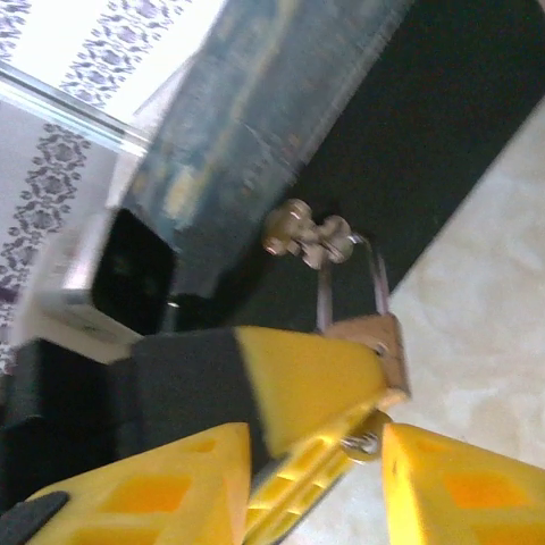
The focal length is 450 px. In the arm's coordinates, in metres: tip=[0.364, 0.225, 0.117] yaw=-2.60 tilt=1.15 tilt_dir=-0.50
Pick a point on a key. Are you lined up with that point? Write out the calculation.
Key: at (365, 437)
Spot straight below the gripper: (532, 457)
Error right in the picture ≈ -0.016 m
Error up in the picture ≈ 0.004 m
Picture right, in the arm's axes = (cos(yaw), sin(yaw)) = (cos(-2.60), sin(-2.60)) = (-0.857, -0.516)
Picture up, in the arm's axes = (-sin(yaw), cos(yaw)) = (0.516, -0.857)
Move = error right · picture right + error up · picture up = -0.016 · (-0.857, -0.516) + 0.004 · (0.516, -0.857) = (0.016, 0.005) m
New position = tip + move = (0.364, 0.225) + (0.016, 0.005) = (0.380, 0.230) m
Distance to move = √(0.016² + 0.005²) = 0.017 m
Lined up (within 0.02 m)? 0.017 < 0.02, so yes
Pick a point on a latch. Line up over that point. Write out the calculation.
Latch: at (308, 239)
Spot straight below the gripper: (532, 457)
Error right in the picture ≈ -0.035 m
Error up in the picture ≈ 0.074 m
Picture right, in the arm's axes = (cos(yaw), sin(yaw)) = (cos(-2.60), sin(-2.60)) = (-0.857, -0.516)
Picture up, in the arm's axes = (-sin(yaw), cos(yaw)) = (0.516, -0.857)
Move = error right · picture right + error up · picture up = -0.035 · (-0.857, -0.516) + 0.074 · (0.516, -0.857) = (0.068, -0.045) m
New position = tip + move = (0.364, 0.225) + (0.068, -0.045) = (0.432, 0.180) m
Distance to move = √(0.068² + (-0.045)²) = 0.082 m
Already lined up (within 0.02 m)? 0.082 ≥ 0.02, so no
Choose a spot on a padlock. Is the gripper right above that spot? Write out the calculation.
Padlock: at (379, 341)
Spot straight below the gripper: (532, 457)
Error right in the picture ≈ -0.006 m
Error up in the picture ≈ 0.029 m
Picture right, in the arm's axes = (cos(yaw), sin(yaw)) = (cos(-2.60), sin(-2.60)) = (-0.857, -0.516)
Picture up, in the arm's axes = (-sin(yaw), cos(yaw)) = (0.516, -0.857)
Move = error right · picture right + error up · picture up = -0.006 · (-0.857, -0.516) + 0.029 · (0.516, -0.857) = (0.020, -0.022) m
New position = tip + move = (0.364, 0.225) + (0.020, -0.022) = (0.384, 0.203) m
Distance to move = √(0.020² + (-0.022)²) = 0.030 m
Lined up (within 0.02 m)? 0.030 ≥ 0.02, so no
